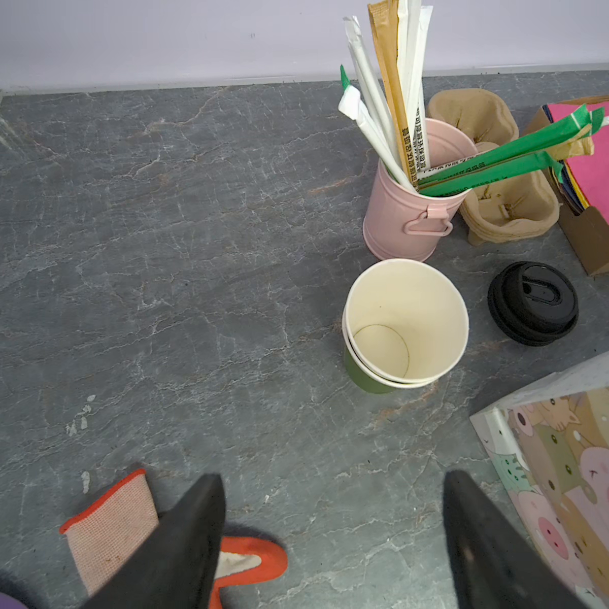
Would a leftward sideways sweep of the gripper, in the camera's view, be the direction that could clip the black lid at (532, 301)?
no
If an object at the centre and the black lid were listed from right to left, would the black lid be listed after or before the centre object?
before
